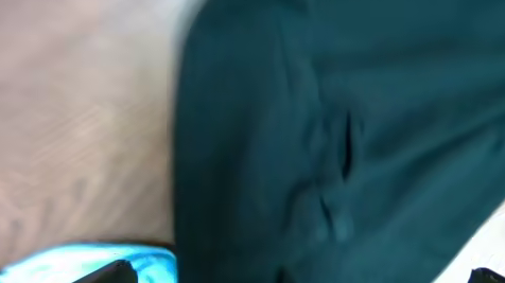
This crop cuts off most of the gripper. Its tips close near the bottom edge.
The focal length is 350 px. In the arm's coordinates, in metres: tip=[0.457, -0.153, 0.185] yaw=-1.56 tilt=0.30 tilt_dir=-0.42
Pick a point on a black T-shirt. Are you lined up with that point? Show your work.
Black T-shirt: at (388, 125)
Going straight down, the gripper lands at: (273, 157)
Offset right in the image ≈ 0.094 m
Offset up in the image ≈ 0.025 m
Image right, in the arm's axes = (cos(yaw), sin(yaw)) = (cos(-1.56), sin(-1.56)) = (0.011, -1.000)
Image up, in the arm's axes = (-sin(yaw), cos(yaw)) = (1.000, 0.011)
Move = offset right × image right + offset up × image up = 0.094 × (0.011, -1.000) + 0.025 × (1.000, 0.011) = (0.026, -0.094) m
New position = tip + move = (0.457, -0.153) + (0.026, -0.094) = (0.483, -0.247) m
Length of the move = √(0.026² + (-0.094)²) = 0.098 m
Lined up (within 0.02 m)? 0.098 ≥ 0.02, so no
